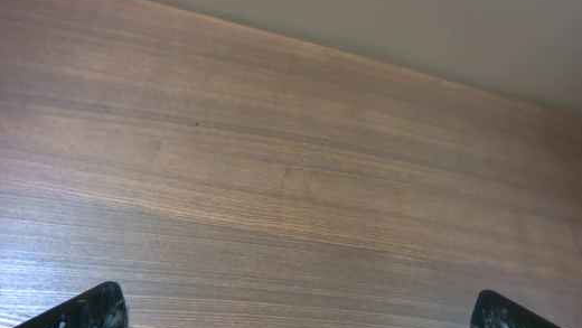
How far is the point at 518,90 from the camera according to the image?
0.737 metres

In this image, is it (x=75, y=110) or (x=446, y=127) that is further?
(x=446, y=127)

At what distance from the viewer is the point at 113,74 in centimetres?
51.5

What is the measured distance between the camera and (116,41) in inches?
21.65

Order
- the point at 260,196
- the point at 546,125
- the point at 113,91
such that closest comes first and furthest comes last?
the point at 260,196
the point at 113,91
the point at 546,125

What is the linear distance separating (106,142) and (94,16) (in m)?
0.244

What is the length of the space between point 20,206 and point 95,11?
0.338 m

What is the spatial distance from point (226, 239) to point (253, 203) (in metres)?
0.058

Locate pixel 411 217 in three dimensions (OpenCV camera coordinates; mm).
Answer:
(168, 75, 499)

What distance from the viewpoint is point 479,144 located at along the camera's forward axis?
24.46 inches

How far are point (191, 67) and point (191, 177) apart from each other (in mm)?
195

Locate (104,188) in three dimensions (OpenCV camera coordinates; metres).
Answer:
(-0.212, 0.028, 0.418)

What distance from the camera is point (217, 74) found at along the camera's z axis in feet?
1.848

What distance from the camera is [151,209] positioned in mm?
418

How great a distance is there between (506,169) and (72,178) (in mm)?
643

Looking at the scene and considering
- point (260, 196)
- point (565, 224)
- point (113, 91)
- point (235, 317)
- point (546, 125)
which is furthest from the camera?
point (546, 125)

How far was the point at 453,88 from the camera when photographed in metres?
0.695

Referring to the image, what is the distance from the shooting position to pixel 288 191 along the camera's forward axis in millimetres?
474

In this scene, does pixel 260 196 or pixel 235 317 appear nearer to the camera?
pixel 235 317

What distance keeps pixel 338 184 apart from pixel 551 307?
1.100 ft

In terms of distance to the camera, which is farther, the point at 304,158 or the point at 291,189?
the point at 304,158

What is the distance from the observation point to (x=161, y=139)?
0.474 m

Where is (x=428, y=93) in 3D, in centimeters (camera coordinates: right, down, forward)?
(25.3, -13.0, 66.5)
